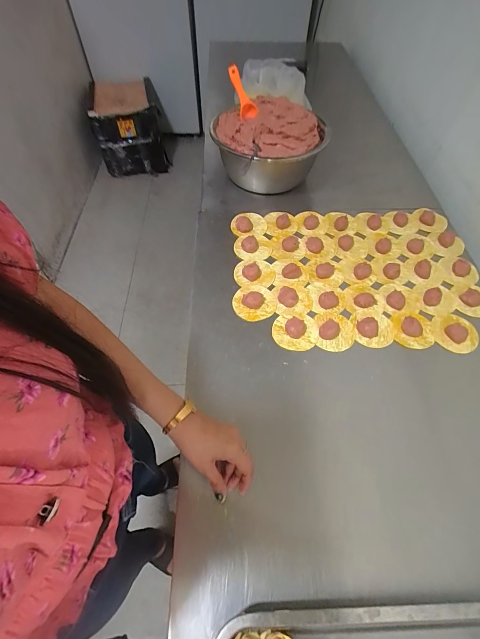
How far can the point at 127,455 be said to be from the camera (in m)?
0.380

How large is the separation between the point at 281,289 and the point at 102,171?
198.3 cm

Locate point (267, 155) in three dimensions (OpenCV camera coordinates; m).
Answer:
(0.061, -0.372, 0.727)

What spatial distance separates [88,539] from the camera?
0.292 m

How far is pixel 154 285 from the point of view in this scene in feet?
5.593

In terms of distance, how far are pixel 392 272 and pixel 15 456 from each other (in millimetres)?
679

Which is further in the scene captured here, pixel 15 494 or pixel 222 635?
pixel 222 635

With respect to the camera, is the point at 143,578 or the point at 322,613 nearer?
the point at 322,613

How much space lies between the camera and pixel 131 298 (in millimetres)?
1693

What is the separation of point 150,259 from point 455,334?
1.544 m

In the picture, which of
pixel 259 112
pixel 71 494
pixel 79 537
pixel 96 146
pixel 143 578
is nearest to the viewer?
pixel 71 494

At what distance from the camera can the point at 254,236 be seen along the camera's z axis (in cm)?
73.3

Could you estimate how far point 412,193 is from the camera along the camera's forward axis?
32.99 inches

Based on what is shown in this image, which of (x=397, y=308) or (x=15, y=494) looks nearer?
(x=15, y=494)

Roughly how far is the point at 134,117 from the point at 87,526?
2.197 metres

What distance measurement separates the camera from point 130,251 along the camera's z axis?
1861mm

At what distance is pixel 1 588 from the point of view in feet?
0.569

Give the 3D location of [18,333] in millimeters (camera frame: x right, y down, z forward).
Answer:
(-136, 8, 197)

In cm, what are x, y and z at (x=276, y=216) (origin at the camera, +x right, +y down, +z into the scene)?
(8.7, -24.2, 75.8)

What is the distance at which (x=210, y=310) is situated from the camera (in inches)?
24.82

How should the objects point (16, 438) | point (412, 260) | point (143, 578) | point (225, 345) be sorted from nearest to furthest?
1. point (16, 438)
2. point (225, 345)
3. point (412, 260)
4. point (143, 578)

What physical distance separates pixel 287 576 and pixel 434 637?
17.0 cm

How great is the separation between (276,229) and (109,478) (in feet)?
1.983
